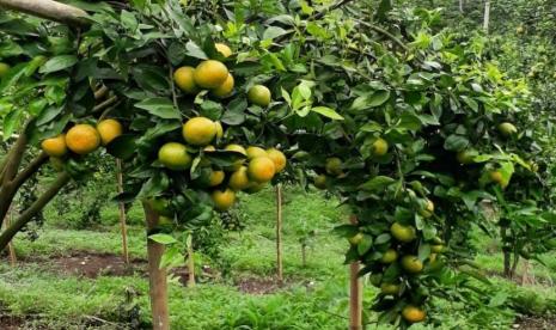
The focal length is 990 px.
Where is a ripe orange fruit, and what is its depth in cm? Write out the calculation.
Position in the image: (83, 139)
Edges: (66, 139), (99, 139)
Size in pixels = 99 - 66 = 33 px
Real size ≈ 7.1 cm
Depth = focal length × real size / size in pixels = 990 × 7.1 / 33 = 213.0 cm
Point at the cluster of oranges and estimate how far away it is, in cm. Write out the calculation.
Position in the image: (221, 176)
Edges: (165, 144), (272, 178)
Size in pixels = √((272 - 165)² + (178 - 144)²) = 112 px
Real size ≈ 23.6 cm
Depth = focal length × real size / size in pixels = 990 × 23.6 / 112 = 208.6 cm
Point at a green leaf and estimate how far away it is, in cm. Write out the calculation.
Position in the image: (160, 108)
Edges: (135, 103), (181, 115)
Size in pixels = √((181 - 135)² + (115 - 103)²) = 48 px
Real size ≈ 9.4 cm
Depth = focal length × real size / size in pixels = 990 × 9.4 / 48 = 193.9 cm
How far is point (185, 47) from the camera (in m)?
2.06
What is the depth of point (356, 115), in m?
2.50
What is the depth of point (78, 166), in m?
2.18
